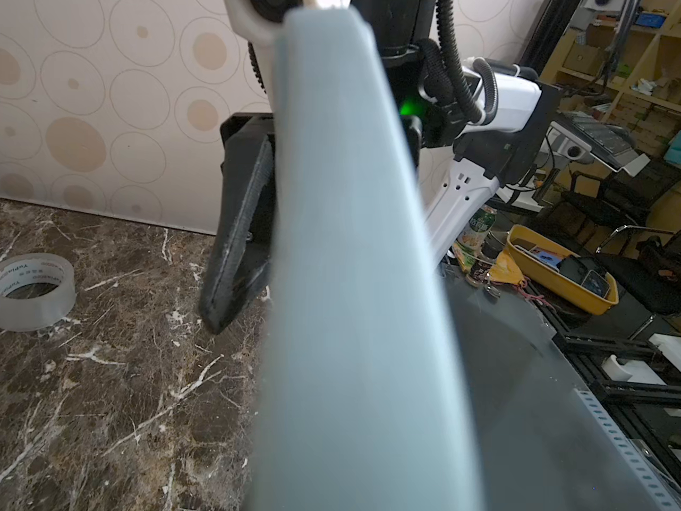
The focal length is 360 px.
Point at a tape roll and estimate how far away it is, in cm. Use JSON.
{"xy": [19, 314], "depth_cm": 45.3}
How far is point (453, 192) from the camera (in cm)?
47.5
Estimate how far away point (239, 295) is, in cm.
13.8
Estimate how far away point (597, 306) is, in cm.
109.1
